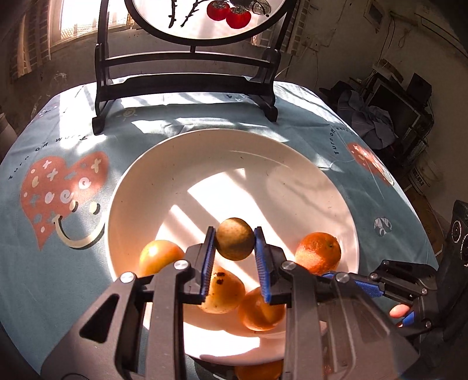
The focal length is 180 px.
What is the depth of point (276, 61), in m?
0.30
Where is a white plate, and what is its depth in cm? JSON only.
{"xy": [140, 187], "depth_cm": 16.2}
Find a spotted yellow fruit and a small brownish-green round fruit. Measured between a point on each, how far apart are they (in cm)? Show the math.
Spotted yellow fruit: pixel (223, 292), depth ~ 10.4 cm
Small brownish-green round fruit: pixel (234, 243), depth ~ 10.4 cm
Offset across the image ~ 3.7 cm
Depth offset = 10.4 - 10.4 = 0.0 cm
Straight-line distance = sqrt(offset across the image**2 + depth offset**2) = sqrt(3.7**2 + 0.0**2) = 3.7 cm
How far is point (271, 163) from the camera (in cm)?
24.2
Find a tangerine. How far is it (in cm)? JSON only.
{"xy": [318, 252], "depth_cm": 13.5}
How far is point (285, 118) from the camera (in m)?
0.37
